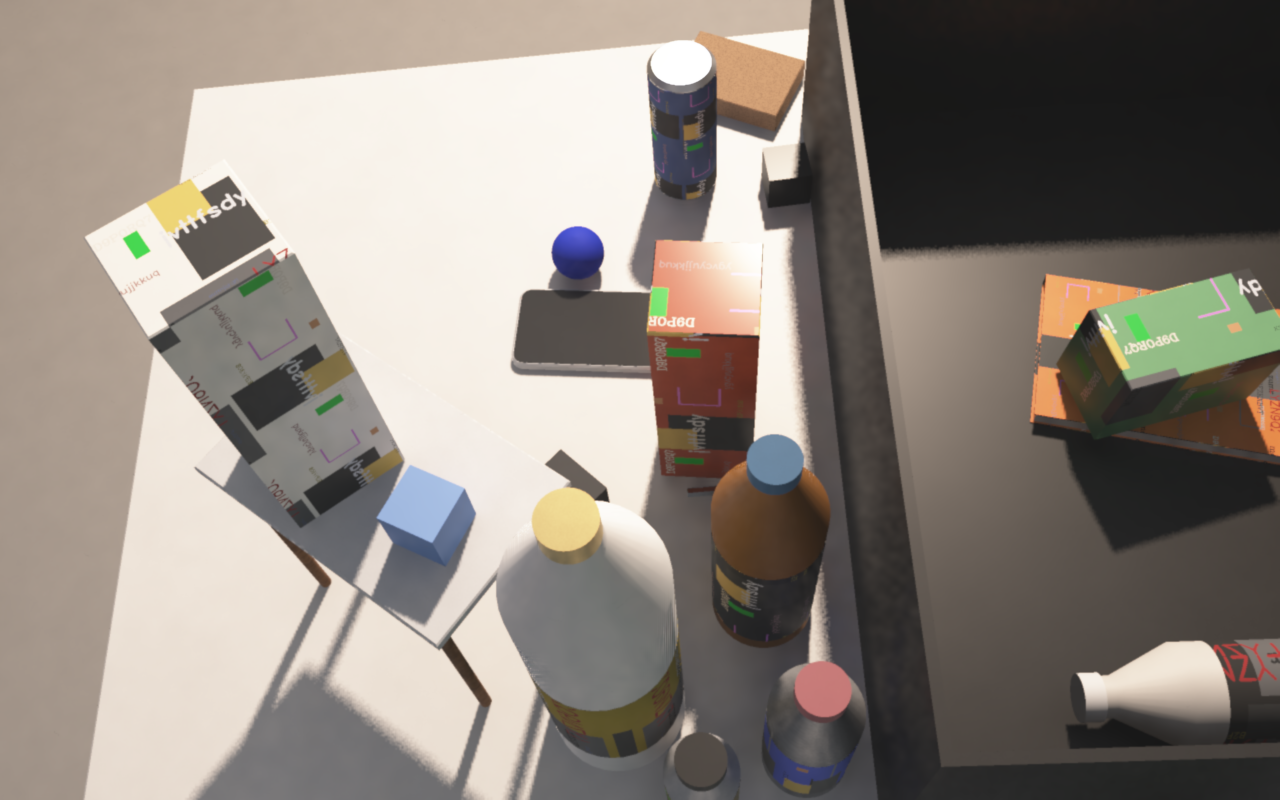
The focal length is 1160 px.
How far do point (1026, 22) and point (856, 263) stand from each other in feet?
1.097

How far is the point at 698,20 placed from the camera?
2323 mm

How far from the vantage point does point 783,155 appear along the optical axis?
0.952 metres

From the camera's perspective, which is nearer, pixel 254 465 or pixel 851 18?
pixel 254 465

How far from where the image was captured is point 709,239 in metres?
0.958

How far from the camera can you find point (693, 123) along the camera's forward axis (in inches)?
35.26

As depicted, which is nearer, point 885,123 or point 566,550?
point 566,550

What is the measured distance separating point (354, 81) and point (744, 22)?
140.6 centimetres

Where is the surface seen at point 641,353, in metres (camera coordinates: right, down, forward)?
(0.001, -0.036, 0.899)

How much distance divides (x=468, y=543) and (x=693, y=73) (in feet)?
1.375

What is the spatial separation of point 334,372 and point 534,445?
321mm

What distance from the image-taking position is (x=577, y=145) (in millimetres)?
1016

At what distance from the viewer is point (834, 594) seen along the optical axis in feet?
2.639

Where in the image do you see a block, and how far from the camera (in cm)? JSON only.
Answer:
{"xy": [786, 175], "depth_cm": 94.1}

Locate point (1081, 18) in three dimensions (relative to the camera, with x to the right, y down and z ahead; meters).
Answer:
(0.349, -0.301, 0.917)

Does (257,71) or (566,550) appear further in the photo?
(257,71)

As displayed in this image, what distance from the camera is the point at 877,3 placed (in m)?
0.901

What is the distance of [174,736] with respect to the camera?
78.4 cm
